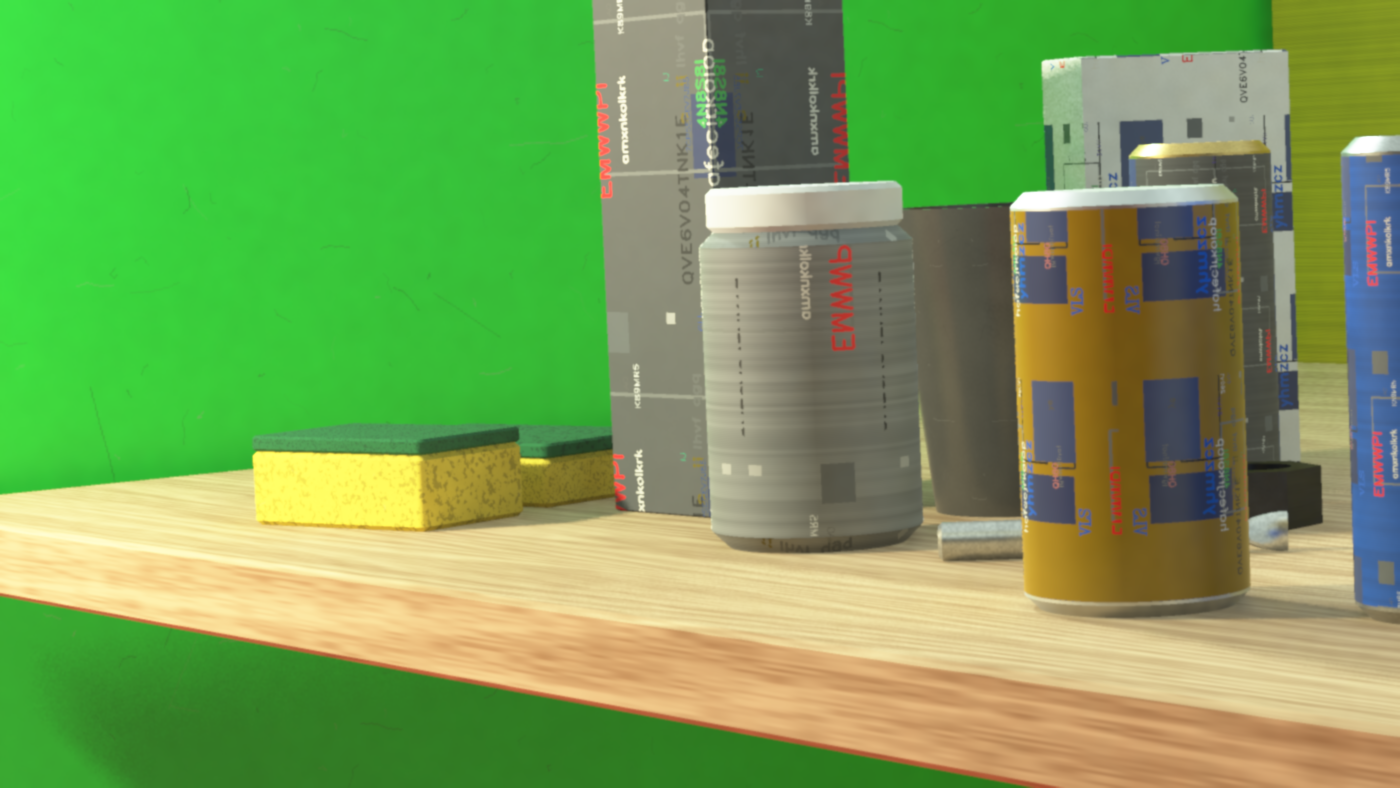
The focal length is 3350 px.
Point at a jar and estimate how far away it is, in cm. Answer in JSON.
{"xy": [810, 368], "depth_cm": 113.5}
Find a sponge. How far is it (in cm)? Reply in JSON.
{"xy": [388, 476], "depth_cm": 127.3}
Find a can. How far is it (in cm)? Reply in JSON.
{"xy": [1131, 400], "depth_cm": 94.8}
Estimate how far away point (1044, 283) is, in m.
0.958
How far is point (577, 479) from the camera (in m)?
1.347
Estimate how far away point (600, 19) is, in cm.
129.7
